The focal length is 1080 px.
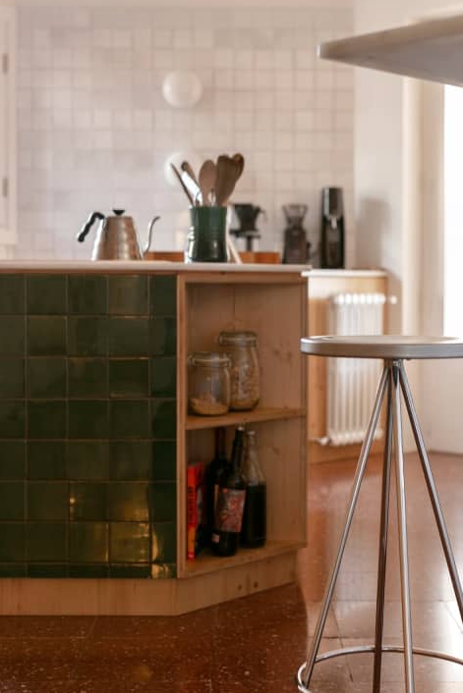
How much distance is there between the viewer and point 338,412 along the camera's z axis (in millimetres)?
5169

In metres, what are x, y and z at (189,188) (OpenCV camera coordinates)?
(-0.14, -0.52, 3.55)

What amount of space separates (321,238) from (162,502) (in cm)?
297

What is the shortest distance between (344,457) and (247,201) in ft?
4.66

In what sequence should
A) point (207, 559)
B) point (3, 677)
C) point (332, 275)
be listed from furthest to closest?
point (332, 275), point (207, 559), point (3, 677)

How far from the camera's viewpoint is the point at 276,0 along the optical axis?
559 cm

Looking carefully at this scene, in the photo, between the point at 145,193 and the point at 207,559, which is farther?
the point at 145,193

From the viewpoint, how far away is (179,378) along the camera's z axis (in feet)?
9.09

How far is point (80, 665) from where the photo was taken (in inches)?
99.1

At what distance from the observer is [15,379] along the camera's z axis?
2.79 meters

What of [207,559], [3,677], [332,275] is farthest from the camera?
[332,275]

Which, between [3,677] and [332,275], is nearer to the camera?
[3,677]

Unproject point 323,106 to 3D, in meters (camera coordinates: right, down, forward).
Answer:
(0.49, -1.27, 5.62)

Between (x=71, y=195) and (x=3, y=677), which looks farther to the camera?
(x=71, y=195)

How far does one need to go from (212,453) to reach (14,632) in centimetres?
78

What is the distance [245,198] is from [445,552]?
4140 millimetres

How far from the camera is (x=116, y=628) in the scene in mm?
2779

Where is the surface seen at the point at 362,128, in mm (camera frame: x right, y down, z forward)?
(683, -1143, 5578)

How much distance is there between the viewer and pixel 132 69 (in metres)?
5.59

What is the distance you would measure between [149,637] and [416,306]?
3.13 m

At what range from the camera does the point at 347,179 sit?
565 centimetres

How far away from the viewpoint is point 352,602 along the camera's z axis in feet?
10.0

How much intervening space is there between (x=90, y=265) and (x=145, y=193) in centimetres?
291
